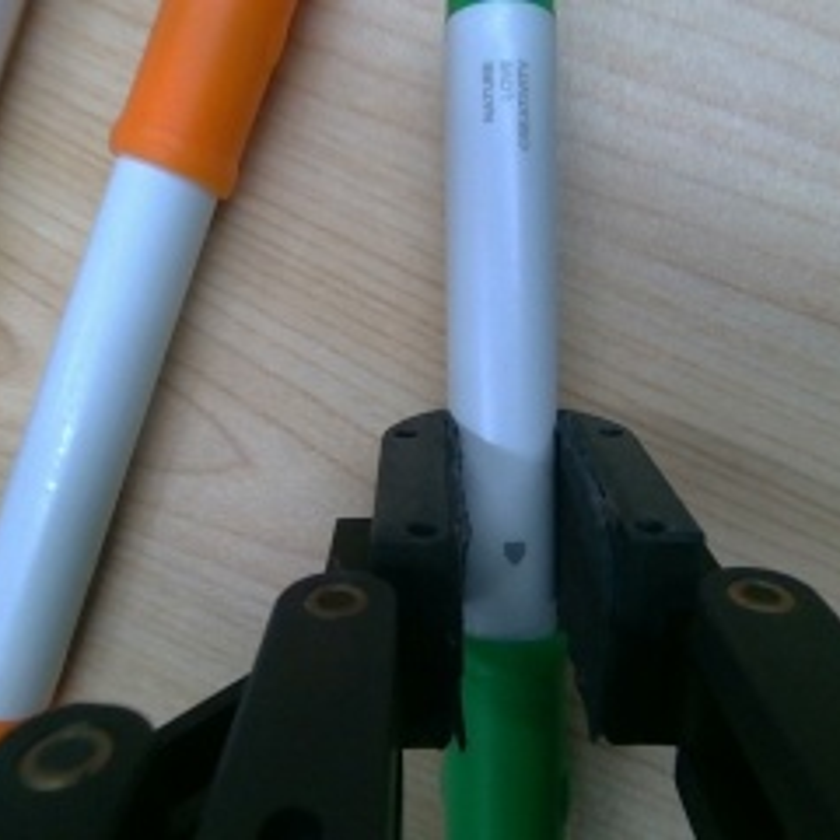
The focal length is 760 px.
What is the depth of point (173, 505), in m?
0.12
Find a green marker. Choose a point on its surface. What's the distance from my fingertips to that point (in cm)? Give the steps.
Where the fingertips would meet: pixel (496, 464), depth ≈ 11.2 cm
Green marker: pixel (505, 775), depth ≈ 8.4 cm
Forward = object depth - fingertip depth = 8.4 - 11.2 = -2.8 cm
Right of the fingertips ≈ -0.1 cm
Down from the fingertips ≈ 3.3 cm
Distance = sqrt(forward^2 + right^2 + down^2) = sqrt((-2.8)^2 + (-0.1)^2 + 3.3^2) = 4.3 cm
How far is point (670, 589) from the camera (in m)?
0.07
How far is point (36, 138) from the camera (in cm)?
11.7
